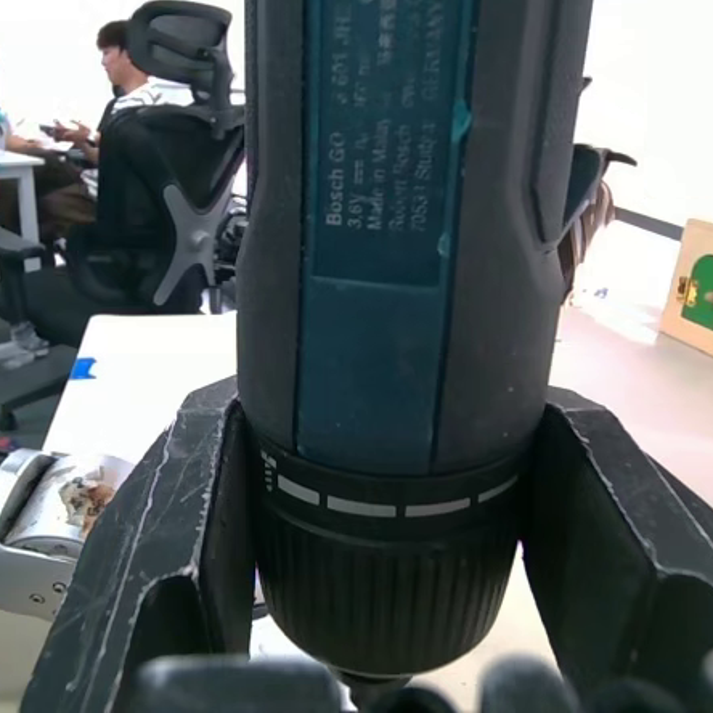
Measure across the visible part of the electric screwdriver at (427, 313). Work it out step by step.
Actual size ≈ 3.5 cm
Endpoints: (239, 309), (557, 317)
Size in pixels = √((557 − 239)² + (317 − 309)²) = 318 px
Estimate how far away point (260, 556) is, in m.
0.08
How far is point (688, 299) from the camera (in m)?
0.67
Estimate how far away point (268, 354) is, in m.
0.07
